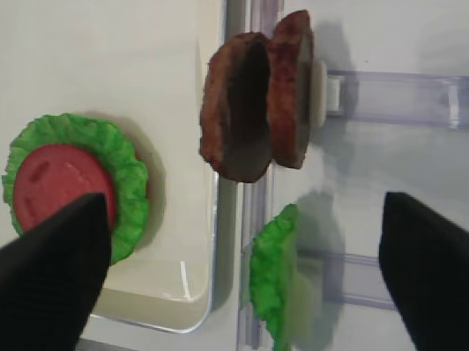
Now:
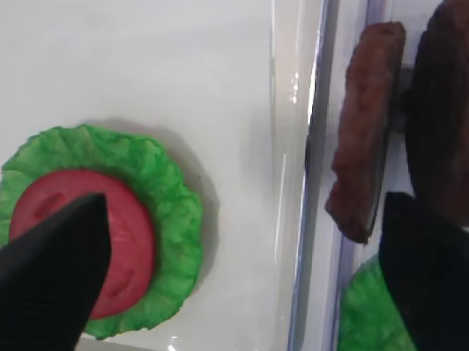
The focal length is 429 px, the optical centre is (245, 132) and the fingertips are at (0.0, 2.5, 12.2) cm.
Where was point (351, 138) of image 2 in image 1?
[207, 101]
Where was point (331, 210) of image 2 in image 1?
[200, 152]
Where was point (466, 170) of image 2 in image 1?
[273, 119]
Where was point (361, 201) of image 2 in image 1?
[215, 142]
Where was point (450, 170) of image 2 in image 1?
[267, 121]
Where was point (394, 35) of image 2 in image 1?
[243, 39]
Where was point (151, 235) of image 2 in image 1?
[110, 193]
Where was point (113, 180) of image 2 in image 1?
[83, 152]
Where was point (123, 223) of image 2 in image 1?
[90, 184]
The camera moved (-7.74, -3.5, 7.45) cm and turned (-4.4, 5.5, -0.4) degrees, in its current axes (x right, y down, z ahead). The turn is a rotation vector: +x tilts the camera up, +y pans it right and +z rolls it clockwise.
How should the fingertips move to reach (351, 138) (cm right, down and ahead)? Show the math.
In image 1: (207, 101)
Lens distortion: small
With the camera's turn undone = (207, 101) rotated by (4.4, -5.5, 0.4) degrees = (165, 67)
Shift in x = 165 − 351 = -186 px
Pixels from centre = 165 − 245 = -80 px
Depth = (focal length × move right − pixels from centre × move ahead) / shift = (429 × (-7.74) − (-80) × 7.45) / (-186) = (-3320.46 − (-596)) / (-186) = -2724.46 / (-186) = 14.6 cm
Right of the camera = (x − centre x) × depth / focal length = (351 − 245) × 14.6 / 429 = 3.6 cm
Down from the camera = (y − centre y) × depth / focal length = (138 − 132) × 14.6 / 429 = 0.2 cm
From the fingertips = (right, down, depth) − fingertips = (3.6, 0.2, 14.6) − (0.0, 2.5, 12.2) = (3.6, -2.3, 2.4) cm
Would the fingertips close on that exact spot? no
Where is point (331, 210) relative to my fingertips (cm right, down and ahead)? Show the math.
In image 1: (200, 152)
Lens distortion: small
With the camera's turn undone = (200, 152) rotated by (4.4, -5.5, 0.4) degrees = (158, 119)
Shift in x = 158 − 331 = -173 px
Pixels from centre = 158 − 245 = -87 px
Depth = (focal length × move right − pixels from centre × move ahead) / shift = (429 × (-7.74) − (-87) × 7.45) / (-173) = (-3320.46 − (-648.15)) / (-173) = -2672.31 / (-173) = 15.4 cm
Right of the camera = (x − centre x) × depth / focal length = (331 − 245) × 15.4 / 429 = 3.1 cm
Down from the camera = (y − centre y) × depth / focal length = (210 − 132) × 15.4 / 429 = 2.8 cm
From the fingertips = (right, down, depth) − fingertips = (3.1, 2.8, 15.4) − (0.0, 2.5, 12.2) = (3.1, 0.3, 3.2) cm
Would the fingertips close on that exact spot? no
